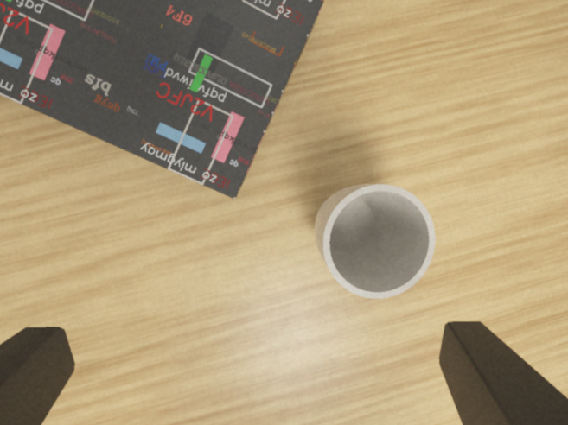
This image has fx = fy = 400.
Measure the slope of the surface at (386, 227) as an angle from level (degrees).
79°.
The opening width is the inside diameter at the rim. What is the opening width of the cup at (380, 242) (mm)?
54 millimetres.
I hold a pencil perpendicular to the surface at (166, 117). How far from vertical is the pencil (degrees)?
0°.
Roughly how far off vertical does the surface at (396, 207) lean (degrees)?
4°.
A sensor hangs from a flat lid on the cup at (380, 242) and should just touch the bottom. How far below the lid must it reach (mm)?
75 millimetres.
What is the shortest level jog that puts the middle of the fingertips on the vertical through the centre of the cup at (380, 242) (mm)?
64 millimetres.
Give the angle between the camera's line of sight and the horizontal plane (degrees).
83°.
